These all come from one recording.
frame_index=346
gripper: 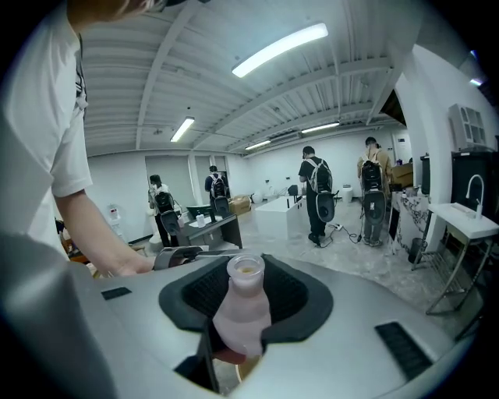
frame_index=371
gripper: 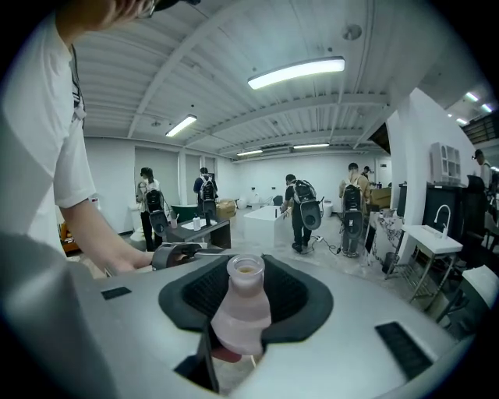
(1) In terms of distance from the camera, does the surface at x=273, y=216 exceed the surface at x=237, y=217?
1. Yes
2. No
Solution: 2. No
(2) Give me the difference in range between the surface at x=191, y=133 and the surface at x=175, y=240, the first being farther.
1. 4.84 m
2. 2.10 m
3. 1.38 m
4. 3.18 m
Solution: 2. 2.10 m
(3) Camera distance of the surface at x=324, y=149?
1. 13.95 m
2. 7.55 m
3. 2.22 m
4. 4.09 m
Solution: 4. 4.09 m
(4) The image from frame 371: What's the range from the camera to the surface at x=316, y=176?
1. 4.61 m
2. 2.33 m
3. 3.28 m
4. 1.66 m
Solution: 1. 4.61 m
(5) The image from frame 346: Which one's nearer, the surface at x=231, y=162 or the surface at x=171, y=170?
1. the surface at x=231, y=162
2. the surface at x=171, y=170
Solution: 2. the surface at x=171, y=170
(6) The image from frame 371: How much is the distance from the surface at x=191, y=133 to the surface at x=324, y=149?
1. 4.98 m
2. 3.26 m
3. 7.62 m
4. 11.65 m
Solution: 1. 4.98 m
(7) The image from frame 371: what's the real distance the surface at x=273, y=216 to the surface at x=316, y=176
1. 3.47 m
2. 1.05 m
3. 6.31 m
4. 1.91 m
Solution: 1. 3.47 m
